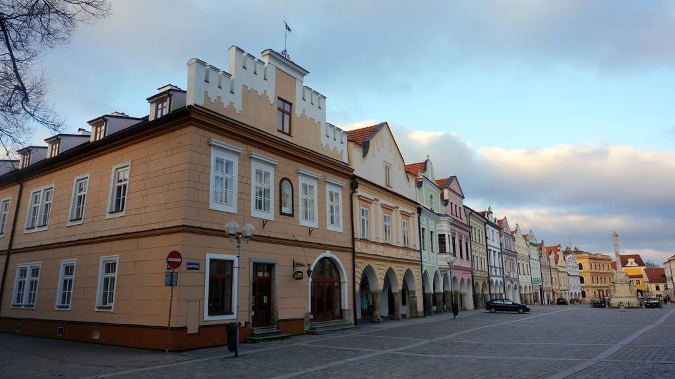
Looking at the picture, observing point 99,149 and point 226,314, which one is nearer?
point 226,314

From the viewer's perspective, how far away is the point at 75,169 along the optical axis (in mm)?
20953

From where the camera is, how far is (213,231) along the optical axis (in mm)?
16250

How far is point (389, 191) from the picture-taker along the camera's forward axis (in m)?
30.1

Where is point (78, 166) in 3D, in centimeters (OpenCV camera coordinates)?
(-1198, -107, 2083)

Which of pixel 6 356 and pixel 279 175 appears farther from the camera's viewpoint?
pixel 279 175

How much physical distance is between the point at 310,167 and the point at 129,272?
9262 mm

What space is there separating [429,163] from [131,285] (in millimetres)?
29253

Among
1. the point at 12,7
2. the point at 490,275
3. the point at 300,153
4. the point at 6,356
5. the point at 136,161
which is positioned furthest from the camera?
the point at 490,275

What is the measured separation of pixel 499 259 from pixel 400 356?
5275 cm

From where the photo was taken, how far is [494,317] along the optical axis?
34.5m

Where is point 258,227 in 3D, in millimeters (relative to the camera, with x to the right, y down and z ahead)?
(-3195, 1524, 18297)

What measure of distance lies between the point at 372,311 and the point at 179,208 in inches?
760

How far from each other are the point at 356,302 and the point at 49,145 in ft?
60.6

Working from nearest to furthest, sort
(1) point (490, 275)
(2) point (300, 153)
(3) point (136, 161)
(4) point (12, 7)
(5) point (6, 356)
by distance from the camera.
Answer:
1. (4) point (12, 7)
2. (5) point (6, 356)
3. (3) point (136, 161)
4. (2) point (300, 153)
5. (1) point (490, 275)

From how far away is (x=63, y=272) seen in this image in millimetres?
19859

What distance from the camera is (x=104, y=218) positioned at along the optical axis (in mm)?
18469

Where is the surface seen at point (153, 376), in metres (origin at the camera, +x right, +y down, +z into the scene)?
(-4.40, 4.47, 10.82)

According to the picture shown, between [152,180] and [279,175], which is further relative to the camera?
[279,175]

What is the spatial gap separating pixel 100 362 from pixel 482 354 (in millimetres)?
11353

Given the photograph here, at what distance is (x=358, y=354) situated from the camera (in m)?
14.4

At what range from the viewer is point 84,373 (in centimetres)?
1113

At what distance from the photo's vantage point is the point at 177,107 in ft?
57.5
